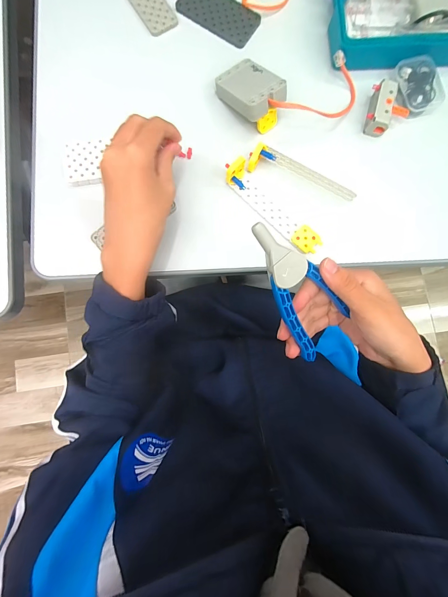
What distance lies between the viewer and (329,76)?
1.176 ft

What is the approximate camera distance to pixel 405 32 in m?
0.326

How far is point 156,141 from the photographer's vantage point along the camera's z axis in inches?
9.86

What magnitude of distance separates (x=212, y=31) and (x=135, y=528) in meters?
0.509

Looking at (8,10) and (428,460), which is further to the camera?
(8,10)

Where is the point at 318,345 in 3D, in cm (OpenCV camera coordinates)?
(15.3, 7.6, 46.1)

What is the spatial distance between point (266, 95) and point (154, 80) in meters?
0.148

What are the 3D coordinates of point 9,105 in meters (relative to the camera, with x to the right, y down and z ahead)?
(-0.254, -0.229, 0.339)

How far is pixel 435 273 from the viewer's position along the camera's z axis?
3.127ft

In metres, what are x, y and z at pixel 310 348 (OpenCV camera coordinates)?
(0.078, 0.046, 0.259)

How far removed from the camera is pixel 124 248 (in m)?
0.256

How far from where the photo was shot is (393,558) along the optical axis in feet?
0.440

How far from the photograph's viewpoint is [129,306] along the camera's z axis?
0.276m

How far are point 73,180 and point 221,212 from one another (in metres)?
0.172

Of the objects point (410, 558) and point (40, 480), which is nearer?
point (410, 558)

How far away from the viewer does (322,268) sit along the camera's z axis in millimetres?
238

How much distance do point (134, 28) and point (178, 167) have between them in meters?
0.185

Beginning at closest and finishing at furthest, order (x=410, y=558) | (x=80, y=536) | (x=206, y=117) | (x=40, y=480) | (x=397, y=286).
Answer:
(x=410, y=558) < (x=80, y=536) < (x=40, y=480) < (x=206, y=117) < (x=397, y=286)

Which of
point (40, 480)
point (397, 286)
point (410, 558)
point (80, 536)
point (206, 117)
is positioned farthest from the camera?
point (397, 286)

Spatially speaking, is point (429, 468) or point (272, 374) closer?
point (429, 468)

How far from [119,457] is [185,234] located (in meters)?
0.235

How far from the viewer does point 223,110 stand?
346mm

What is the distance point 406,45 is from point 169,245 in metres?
0.355
